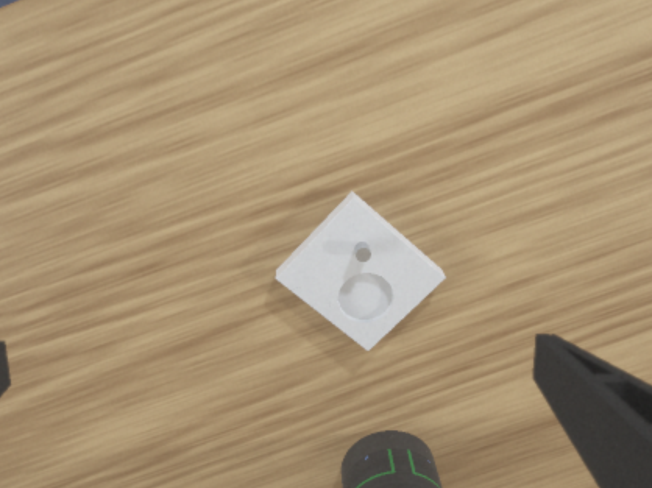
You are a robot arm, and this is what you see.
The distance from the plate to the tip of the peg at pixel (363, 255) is 8 mm.
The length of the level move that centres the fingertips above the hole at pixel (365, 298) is 86 mm.
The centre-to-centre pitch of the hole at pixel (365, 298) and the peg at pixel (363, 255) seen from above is 27 mm.
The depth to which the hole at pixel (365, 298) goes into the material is 3 mm.
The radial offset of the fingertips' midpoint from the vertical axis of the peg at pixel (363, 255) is 61 mm.
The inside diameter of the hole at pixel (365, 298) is 28 mm.
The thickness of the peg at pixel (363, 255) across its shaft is 7 mm.
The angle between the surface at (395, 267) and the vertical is 90°.
